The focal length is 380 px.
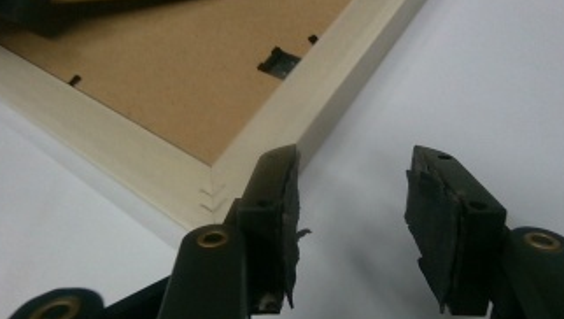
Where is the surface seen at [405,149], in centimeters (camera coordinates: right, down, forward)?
(5.0, -0.4, 15.1)

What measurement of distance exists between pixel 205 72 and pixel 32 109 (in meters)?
0.082

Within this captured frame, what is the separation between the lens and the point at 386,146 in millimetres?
153

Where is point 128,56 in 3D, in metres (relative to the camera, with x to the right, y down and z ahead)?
(-0.075, -0.051, 0.196)

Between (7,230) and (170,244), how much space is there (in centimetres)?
7.9

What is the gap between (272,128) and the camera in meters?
0.141

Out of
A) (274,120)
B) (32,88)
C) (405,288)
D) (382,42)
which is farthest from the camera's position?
(32,88)

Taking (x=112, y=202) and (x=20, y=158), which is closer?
(x=112, y=202)

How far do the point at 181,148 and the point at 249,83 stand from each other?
0.041 m

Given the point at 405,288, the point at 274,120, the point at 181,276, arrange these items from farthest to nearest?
the point at 274,120 → the point at 405,288 → the point at 181,276

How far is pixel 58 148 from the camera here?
19.4 cm

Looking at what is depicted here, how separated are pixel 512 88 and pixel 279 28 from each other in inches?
4.26

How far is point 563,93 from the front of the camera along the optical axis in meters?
0.147

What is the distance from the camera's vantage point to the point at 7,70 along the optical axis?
206mm

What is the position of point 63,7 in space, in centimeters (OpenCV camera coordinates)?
(-12.3, -8.6, 22.8)

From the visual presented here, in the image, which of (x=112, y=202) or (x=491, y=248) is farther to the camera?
(x=112, y=202)

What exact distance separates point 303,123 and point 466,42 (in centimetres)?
9.5

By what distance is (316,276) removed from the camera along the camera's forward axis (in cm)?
13.3

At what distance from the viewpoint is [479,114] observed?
0.495ft

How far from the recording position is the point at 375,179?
147 millimetres

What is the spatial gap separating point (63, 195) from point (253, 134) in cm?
9.7

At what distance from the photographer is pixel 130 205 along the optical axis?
165mm

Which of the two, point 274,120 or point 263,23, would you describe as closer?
point 274,120
